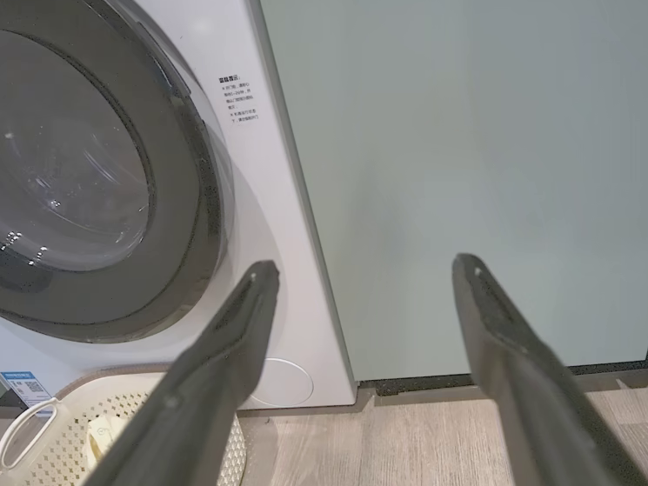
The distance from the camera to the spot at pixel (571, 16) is 35 cm.
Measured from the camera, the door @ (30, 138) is 54 cm away.
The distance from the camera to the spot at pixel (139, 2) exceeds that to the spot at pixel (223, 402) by 32 cm.
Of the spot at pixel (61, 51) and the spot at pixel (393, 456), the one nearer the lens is the spot at pixel (61, 51).
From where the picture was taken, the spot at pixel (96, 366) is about 71 cm away.
